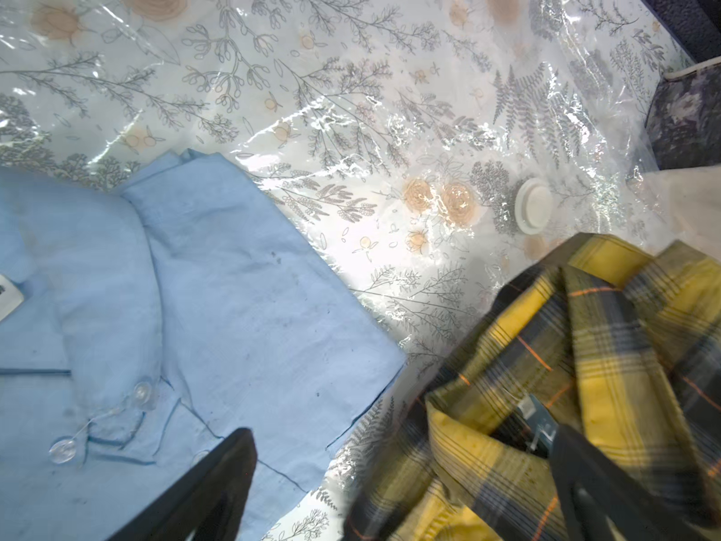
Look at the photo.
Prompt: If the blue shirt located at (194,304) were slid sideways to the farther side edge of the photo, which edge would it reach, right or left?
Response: Right.

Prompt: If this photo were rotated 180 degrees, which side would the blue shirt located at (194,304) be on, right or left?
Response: Right.

